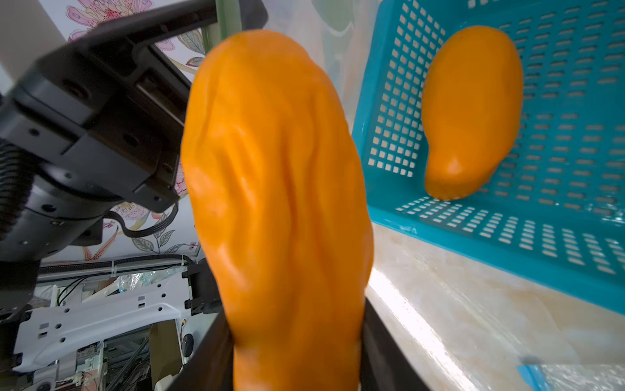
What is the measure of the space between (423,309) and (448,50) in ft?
0.849

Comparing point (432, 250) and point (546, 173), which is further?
point (432, 250)

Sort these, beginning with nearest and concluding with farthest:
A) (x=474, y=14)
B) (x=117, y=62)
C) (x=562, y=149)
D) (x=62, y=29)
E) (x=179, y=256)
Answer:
(x=117, y=62)
(x=562, y=149)
(x=474, y=14)
(x=62, y=29)
(x=179, y=256)

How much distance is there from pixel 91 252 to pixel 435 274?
0.779 metres

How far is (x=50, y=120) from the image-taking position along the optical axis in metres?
0.081

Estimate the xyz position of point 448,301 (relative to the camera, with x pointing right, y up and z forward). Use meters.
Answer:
(0.157, -0.117, 0.240)

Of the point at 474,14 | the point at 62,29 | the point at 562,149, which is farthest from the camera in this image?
the point at 62,29

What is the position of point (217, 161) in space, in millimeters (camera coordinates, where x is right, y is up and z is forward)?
(-26, 7, 64)

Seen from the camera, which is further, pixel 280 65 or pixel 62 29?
pixel 62 29

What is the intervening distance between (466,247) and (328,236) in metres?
0.130

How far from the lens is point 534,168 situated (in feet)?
0.659

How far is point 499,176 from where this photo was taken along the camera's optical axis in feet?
0.714

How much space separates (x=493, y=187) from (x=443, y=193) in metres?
0.050

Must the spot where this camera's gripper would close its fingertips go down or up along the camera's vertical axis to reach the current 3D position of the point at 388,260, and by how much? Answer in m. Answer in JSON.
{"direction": "down", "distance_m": 0.039}

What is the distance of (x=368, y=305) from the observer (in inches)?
3.41

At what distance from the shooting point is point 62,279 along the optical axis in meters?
0.531

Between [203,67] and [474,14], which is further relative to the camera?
[474,14]

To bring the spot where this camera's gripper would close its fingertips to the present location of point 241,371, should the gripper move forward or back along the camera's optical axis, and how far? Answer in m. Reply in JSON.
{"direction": "back", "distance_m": 0.029}

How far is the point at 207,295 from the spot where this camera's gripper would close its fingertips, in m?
0.377

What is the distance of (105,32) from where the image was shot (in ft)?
0.293

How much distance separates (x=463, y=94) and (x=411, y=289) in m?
0.207

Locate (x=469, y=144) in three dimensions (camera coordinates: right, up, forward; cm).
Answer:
(14.5, 3.5, 19.2)

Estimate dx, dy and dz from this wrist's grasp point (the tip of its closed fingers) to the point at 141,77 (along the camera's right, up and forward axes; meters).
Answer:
(-0.078, 0.099, 0.007)

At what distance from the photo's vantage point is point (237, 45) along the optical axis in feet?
0.217

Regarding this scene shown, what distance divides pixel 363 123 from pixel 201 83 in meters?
0.177

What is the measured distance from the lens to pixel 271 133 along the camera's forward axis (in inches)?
2.50

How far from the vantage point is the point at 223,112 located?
64 millimetres
